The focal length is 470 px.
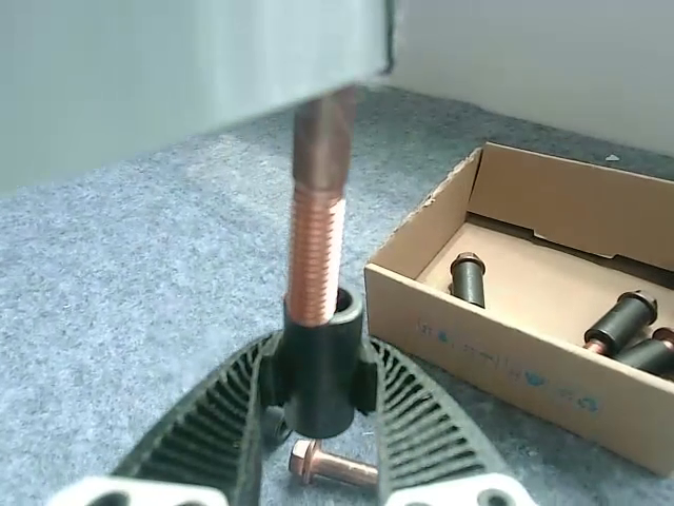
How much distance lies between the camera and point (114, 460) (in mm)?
224

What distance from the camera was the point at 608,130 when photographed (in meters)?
0.437

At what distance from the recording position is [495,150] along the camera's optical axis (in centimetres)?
32.6

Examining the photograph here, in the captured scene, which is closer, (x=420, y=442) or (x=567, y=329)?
(x=420, y=442)

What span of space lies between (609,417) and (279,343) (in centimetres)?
16.1

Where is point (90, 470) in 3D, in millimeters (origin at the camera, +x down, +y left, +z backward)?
(101, 120, -220)

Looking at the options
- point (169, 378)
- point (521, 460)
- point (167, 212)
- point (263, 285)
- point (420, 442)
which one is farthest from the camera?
point (167, 212)

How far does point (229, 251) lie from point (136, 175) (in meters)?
0.167

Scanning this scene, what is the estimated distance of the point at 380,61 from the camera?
64mm

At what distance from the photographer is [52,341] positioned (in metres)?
0.286

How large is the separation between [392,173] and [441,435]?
1.138 feet

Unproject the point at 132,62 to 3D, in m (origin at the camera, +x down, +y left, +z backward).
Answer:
(-0.017, 0.019, -0.042)

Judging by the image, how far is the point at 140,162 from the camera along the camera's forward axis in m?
0.465

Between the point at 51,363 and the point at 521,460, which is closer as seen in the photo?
the point at 521,460

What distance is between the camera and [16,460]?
226 millimetres

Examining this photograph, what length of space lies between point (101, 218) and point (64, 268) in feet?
0.203

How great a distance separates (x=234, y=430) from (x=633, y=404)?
0.169 metres

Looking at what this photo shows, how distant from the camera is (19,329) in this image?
0.296 m

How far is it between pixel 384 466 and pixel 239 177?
0.380 m

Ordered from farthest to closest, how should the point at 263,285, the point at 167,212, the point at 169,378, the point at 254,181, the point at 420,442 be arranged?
the point at 254,181 → the point at 167,212 → the point at 263,285 → the point at 169,378 → the point at 420,442

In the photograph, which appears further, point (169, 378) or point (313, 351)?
point (169, 378)

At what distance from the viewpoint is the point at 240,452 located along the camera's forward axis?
0.083m

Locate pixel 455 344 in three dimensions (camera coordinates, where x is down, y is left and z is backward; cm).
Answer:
(4.4, -5.2, -23.1)
